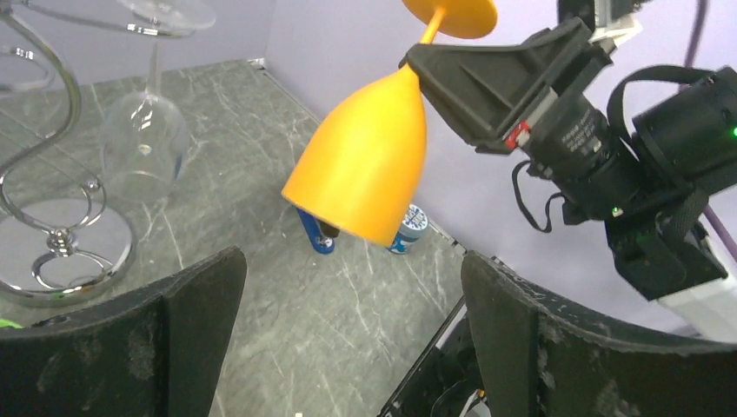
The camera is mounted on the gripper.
[INFO] the point at (576, 138) distance from viewpoint: 26.0 centimeters
[INFO] closer to camera (the point at (56, 119) vs the point at (576, 150)): the point at (576, 150)
[INFO] the point at (554, 149) depth: 26.3 centimeters
[INFO] estimated depth of the point at (668, 206): 27.4 centimeters
[INFO] sensor-to-point at (245, 301) distance: 50.5 centimeters
[INFO] camera depth of the point at (361, 114): 23.0 centimeters
[INFO] straight-line distance the point at (576, 150) to the point at (668, 206): 8.5 centimeters
